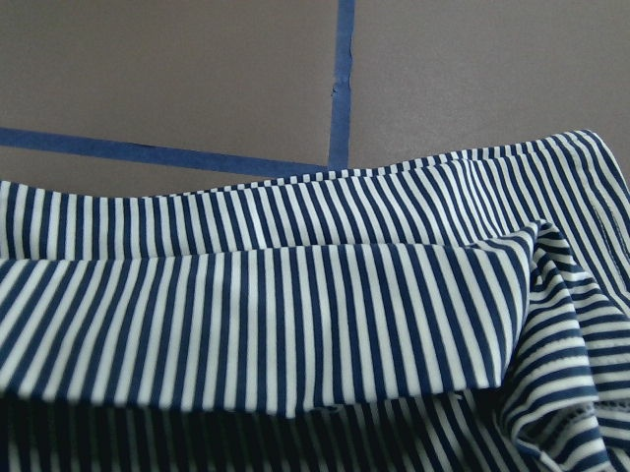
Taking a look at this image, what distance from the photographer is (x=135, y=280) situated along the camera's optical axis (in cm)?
17.0

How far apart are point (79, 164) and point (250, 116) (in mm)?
84

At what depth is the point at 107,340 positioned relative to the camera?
153 mm

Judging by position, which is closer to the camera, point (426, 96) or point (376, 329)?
point (376, 329)

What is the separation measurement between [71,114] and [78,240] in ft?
0.240

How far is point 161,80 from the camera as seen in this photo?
23.5 cm

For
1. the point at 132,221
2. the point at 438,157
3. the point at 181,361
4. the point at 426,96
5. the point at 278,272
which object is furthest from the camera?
the point at 426,96

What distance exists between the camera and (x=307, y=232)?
0.651 ft

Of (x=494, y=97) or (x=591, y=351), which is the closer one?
(x=591, y=351)

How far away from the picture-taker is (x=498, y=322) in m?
0.151

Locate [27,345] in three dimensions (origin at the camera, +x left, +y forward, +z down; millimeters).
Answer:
(95, 150, 37)

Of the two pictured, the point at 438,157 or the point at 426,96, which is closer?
the point at 438,157

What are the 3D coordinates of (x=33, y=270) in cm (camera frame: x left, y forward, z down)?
(10.5, 16.9, 1.4)

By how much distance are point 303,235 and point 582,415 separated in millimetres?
120

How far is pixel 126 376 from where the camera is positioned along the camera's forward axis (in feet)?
0.480

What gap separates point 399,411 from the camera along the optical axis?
17.5cm

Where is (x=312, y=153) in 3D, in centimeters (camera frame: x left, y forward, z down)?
(0.2, 22.5, -4.0)

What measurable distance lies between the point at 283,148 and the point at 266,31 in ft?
0.258

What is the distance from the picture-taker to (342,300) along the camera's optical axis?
16.4cm

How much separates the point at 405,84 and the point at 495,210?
87 mm

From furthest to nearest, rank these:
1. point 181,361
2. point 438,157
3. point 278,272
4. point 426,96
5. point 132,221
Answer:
point 426,96
point 438,157
point 132,221
point 278,272
point 181,361

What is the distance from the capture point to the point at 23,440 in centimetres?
16.0

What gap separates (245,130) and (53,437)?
6.00 inches
